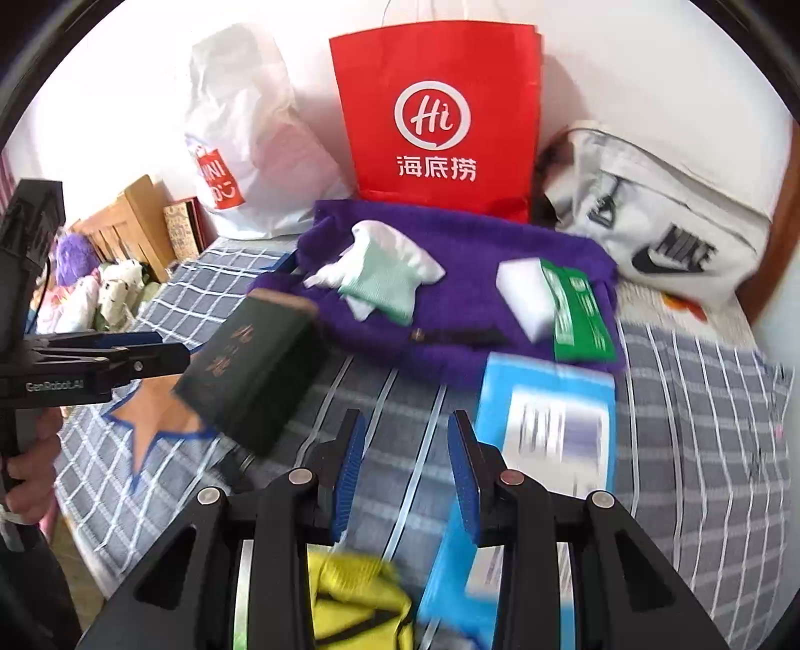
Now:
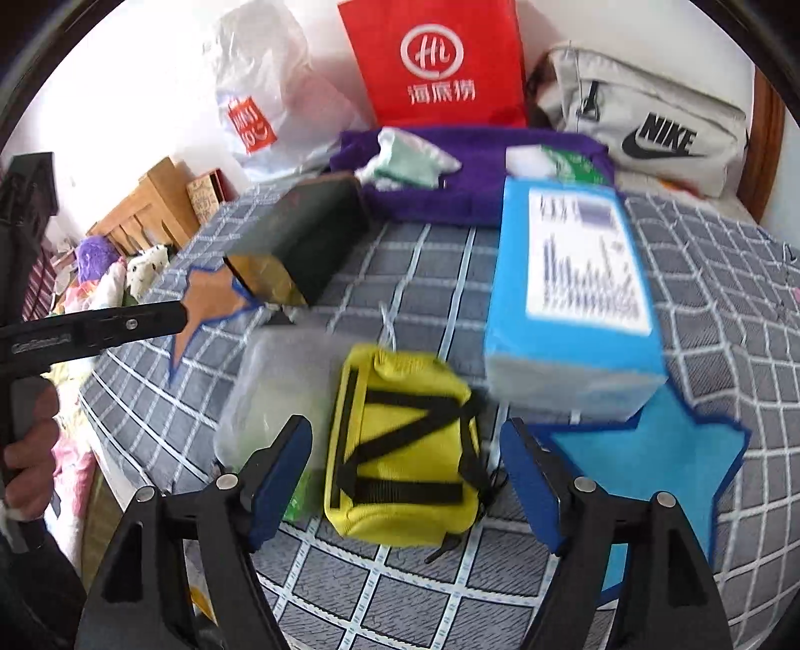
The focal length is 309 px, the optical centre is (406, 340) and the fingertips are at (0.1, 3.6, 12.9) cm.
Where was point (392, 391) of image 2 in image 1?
[339, 599]
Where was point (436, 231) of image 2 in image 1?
[402, 388]
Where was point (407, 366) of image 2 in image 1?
[353, 581]
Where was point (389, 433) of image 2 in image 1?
[337, 633]
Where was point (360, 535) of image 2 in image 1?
out of view
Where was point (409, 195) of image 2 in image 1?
[375, 338]
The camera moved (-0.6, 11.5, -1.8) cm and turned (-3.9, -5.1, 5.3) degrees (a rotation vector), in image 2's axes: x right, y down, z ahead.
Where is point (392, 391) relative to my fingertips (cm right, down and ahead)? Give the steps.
Match in image 1: (339, 599)
Lens distortion: too large to triangulate
Depth by eye ≈ 15.7 cm
Right of the camera = (x − centre x) × depth ÷ focal length = (392 − 406) × 15.7 ÷ 309 = -0.7 cm
Down from the camera = (y − centre y) × depth ÷ focal length = (391 − 340) × 15.7 ÷ 309 = 2.6 cm
Offset = (right, down, depth) − fingertips = (-0.7, 2.6, 15.7) − (0.1, 3.6, 12.9) = (-0.8, -1.0, 2.8) cm
Would the fingertips close on that exact spot? no
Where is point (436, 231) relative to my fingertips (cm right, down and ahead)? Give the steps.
Match in image 1: (402, 388)
Lens distortion: small
Without the rotation = (402, 388) rotated by (3.9, 5.1, -5.3) degrees = (433, 366)
Parallax in y = 366 − 231 = 135 px
Pixels from centre = 366 − 340 = 26 px
Depth = (focal length × move down − pixels from centre × move ahead) ÷ parallax = (309 × 11.5 − 26 × (-1.8)) ÷ 135 = (3553.5 − (-46.8)) ÷ 135 = 3600.3 ÷ 135 = 26.7 cm
Right of the camera ≈ 2.8 cm
Down from the camera ≈ -9.8 cm
Offset = (right, down, depth) − fingertips = (2.8, -9.8, 26.7) − (0.1, 3.6, 12.9) = (2.7, -13.4, 13.8) cm
Would the fingertips close on that exact spot? no
